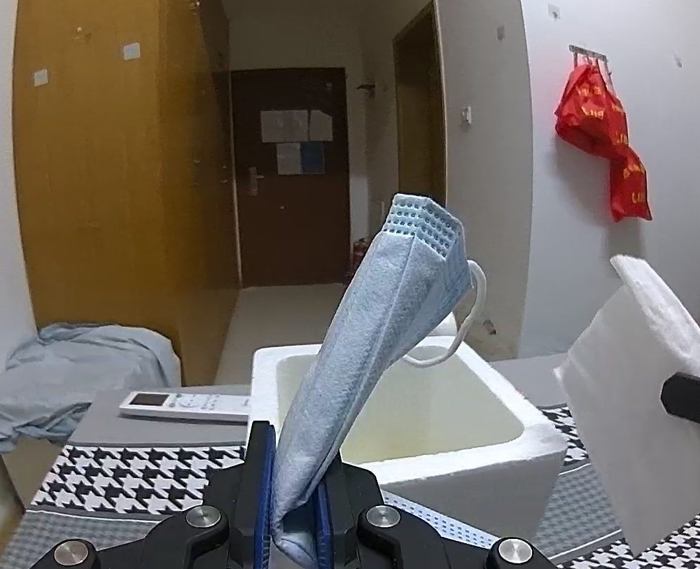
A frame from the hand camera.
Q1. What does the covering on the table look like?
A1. It is a grey cloth with bands of black-and-white houndstooth pattern.

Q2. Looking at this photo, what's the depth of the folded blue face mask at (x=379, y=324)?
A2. 10 centimeters.

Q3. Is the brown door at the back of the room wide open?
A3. No, it is closed.

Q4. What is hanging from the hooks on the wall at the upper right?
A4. It is a red bag with yellow lettering on it.

